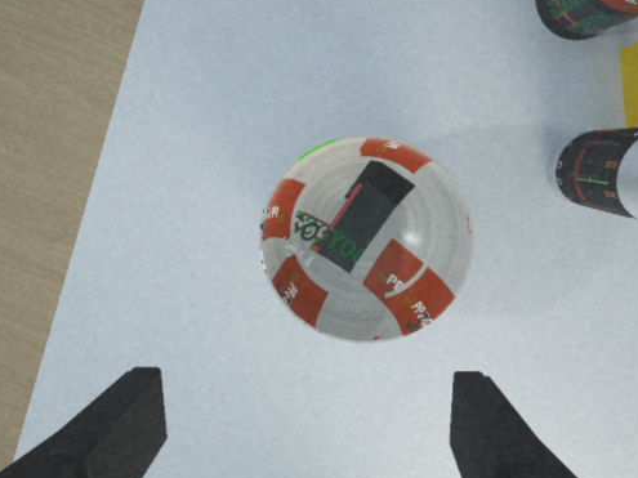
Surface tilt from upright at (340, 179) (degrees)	53
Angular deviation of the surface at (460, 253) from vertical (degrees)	8
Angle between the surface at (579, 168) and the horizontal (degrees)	90
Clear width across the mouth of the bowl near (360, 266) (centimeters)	12.5
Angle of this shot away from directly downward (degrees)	13
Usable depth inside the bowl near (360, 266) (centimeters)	5.9
